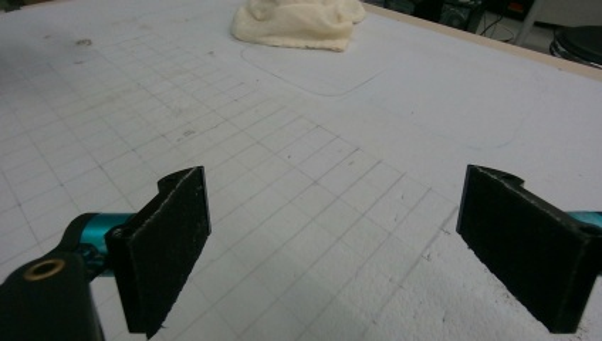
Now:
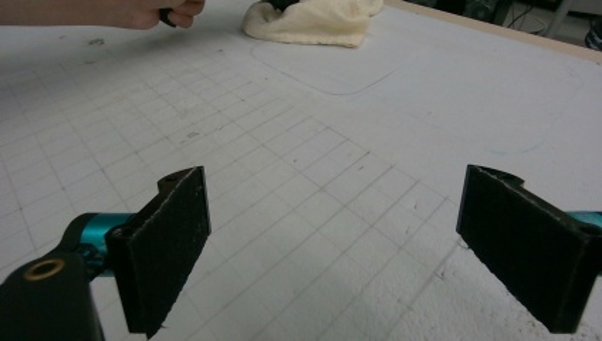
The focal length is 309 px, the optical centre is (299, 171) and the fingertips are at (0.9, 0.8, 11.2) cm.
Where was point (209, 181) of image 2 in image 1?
[208, 178]
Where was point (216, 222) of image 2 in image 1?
[216, 216]
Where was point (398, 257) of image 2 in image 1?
[388, 242]
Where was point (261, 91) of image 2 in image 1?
[253, 92]
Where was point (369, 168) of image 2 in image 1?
[359, 163]
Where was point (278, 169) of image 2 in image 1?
[274, 165]
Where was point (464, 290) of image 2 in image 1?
[448, 268]
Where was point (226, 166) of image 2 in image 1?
[223, 163]
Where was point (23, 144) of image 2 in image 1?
[16, 142]
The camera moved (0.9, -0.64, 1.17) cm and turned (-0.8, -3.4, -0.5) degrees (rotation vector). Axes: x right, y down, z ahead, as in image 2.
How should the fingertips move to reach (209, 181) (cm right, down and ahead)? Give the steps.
Same point in image 1: (208, 178)
Lens distortion: small
Corrected for the turn = (208, 178) rotated by (0.8, 3.4, 0.5) degrees = (228, 173)
Parallax in x = 228 - 209 = 19 px
Pixels from centre = 228 - 299 = -71 px
Depth = (focal length * move right - pixels from centre * move ahead) / parallax = (309 * 0.9 - (-71) * 1.17) / 19 = (278.1 - (-83.07)) / 19 = 361.17 / 19 = 19.0 cm
Right of the camera = (x - centre x) * depth / focal length = (209 - 299) * 19.0 / 309 = -5.5 cm
Down from the camera = (y - centre y) * depth / focal length = (181 - 171) * 19.0 / 309 = 0.6 cm
From the fingertips = (right, down, depth) - fingertips = (-5.5, 0.6, 19.0) - (0.9, 0.8, 11.2) = (-6.4, -0.2, 7.8) cm
Between the fingers? no
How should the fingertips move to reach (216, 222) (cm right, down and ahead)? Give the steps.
Same point in image 1: (216, 216)
Lens distortion: small
Corrected for the turn = (216, 216) rotated by (0.8, 3.4, 0.5) degrees = (235, 210)
Parallax in x = 235 - 216 = 19 px
Pixels from centre = 235 - 299 = -64 px
Depth = (focal length * move right - pixels from centre * move ahead) / parallax = (309 * 0.9 - (-64) * 1.17) / 19 = (278.1 - (-74.88)) / 19 = 352.98 / 19 = 18.6 cm
Right of the camera = (x - centre x) * depth / focal length = (216 - 299) * 18.6 / 309 = -5.0 cm
Down from the camera = (y - centre y) * depth / focal length = (222 - 171) * 18.6 / 309 = 3.1 cm
From the fingertips = (right, down, depth) - fingertips = (-5.0, 3.1, 18.6) - (0.9, 0.8, 11.2) = (-5.9, 2.3, 7.4) cm
Between the fingers? no
